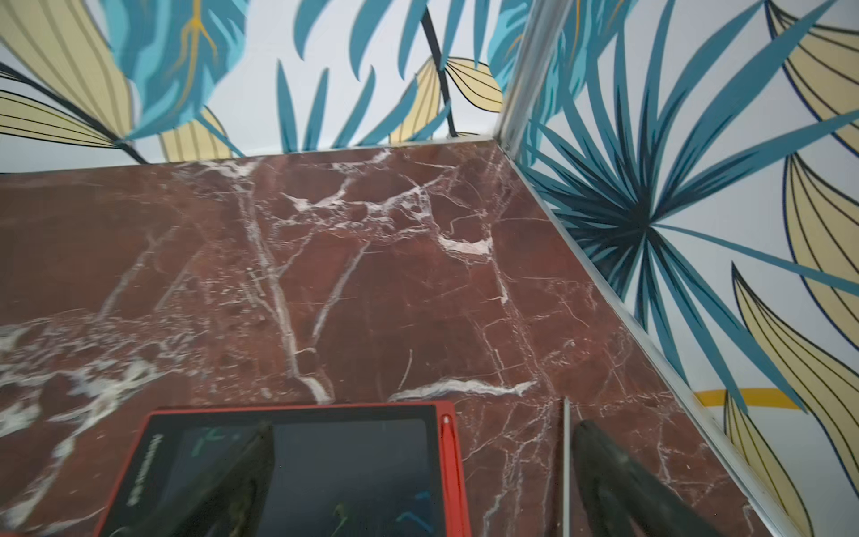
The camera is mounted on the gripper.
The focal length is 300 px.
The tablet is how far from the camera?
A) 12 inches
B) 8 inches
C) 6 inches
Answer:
B
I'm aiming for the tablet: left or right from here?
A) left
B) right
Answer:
A
